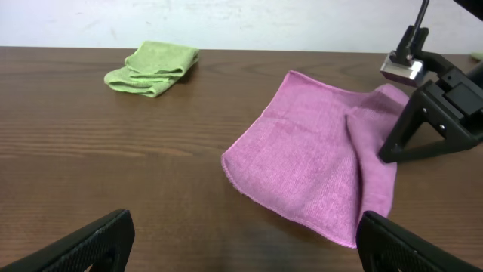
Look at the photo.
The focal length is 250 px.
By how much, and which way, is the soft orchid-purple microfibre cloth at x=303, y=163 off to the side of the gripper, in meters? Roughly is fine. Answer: Right 0.08 meters.
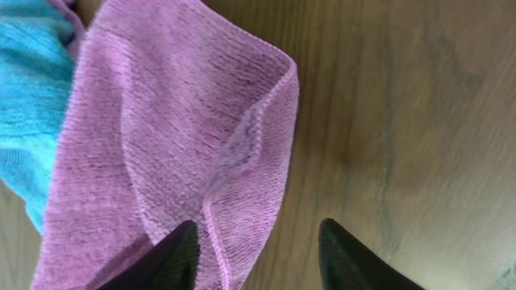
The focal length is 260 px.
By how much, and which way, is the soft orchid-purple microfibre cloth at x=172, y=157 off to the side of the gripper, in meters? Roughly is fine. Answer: Left 0.05 meters.
